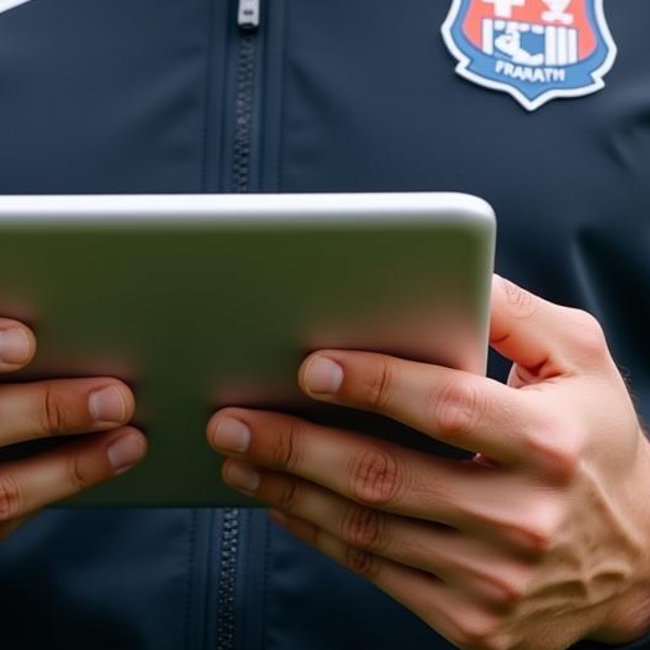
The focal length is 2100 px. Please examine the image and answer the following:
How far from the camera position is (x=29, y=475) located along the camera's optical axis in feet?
5.19

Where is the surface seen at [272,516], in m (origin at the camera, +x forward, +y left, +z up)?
(1.73, 0.04, -0.16)

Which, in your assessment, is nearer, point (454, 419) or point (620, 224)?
point (454, 419)

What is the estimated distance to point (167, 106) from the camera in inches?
76.8

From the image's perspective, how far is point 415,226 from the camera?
4.71ft

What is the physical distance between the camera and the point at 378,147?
195cm

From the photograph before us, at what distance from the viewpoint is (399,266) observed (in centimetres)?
146

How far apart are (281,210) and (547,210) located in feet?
1.85

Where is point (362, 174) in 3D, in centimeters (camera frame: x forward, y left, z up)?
(194, -3, 14)

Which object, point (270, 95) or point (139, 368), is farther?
point (270, 95)

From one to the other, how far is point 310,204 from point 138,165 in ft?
1.78

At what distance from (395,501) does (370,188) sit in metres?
0.46

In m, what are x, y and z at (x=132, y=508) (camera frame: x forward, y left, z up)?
(1.84, 0.17, -0.16)

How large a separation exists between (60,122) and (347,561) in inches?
22.0

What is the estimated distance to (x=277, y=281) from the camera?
149 cm

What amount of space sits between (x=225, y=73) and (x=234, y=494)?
0.47 m

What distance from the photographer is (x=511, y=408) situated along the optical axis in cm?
152

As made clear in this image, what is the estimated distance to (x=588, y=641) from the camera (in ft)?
5.95

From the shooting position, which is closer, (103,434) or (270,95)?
(103,434)

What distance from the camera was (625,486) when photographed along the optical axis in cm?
168

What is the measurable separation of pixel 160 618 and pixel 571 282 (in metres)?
0.48
